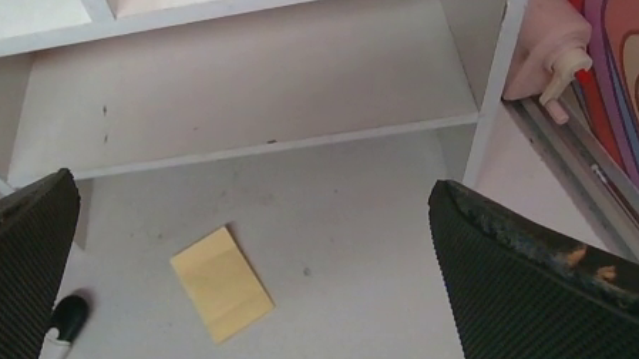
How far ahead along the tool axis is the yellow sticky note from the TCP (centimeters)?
About 9.7 cm, forward only.

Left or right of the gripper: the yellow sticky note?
Left, judging by the image.

